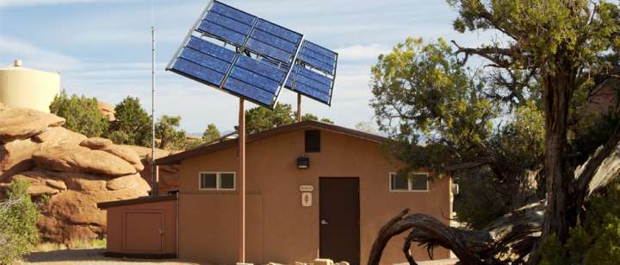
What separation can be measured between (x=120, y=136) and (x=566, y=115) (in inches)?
1344

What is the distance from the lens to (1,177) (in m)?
28.1

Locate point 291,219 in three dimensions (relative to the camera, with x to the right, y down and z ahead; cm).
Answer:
(-44, 206, 2000)

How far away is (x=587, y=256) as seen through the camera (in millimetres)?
9617

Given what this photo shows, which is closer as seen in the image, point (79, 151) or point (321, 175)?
point (321, 175)

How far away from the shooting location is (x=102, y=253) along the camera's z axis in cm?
2125

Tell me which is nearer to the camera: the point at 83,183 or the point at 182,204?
the point at 182,204

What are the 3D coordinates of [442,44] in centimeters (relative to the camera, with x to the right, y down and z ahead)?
(245, -163, 1563)

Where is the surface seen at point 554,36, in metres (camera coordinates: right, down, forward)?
(2.94, -1.15, 10.12)

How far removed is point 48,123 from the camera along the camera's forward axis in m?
30.0

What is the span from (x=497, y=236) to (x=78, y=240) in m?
18.2

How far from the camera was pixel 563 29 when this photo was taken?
403 inches

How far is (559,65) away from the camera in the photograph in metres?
10.6

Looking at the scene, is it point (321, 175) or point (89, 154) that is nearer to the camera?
point (321, 175)

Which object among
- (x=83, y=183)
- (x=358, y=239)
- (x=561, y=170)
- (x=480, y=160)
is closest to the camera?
(x=561, y=170)

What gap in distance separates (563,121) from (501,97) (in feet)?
12.9

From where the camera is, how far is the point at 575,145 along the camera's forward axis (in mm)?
12961

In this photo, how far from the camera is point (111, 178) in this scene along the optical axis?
28.1 m

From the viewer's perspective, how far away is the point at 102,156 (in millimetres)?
28062

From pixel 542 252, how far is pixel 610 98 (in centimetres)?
571

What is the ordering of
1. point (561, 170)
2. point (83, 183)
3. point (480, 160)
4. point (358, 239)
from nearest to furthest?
point (561, 170) → point (480, 160) → point (358, 239) → point (83, 183)

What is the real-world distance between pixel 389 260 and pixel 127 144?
2564 centimetres

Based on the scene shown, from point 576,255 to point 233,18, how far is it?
40.0 ft
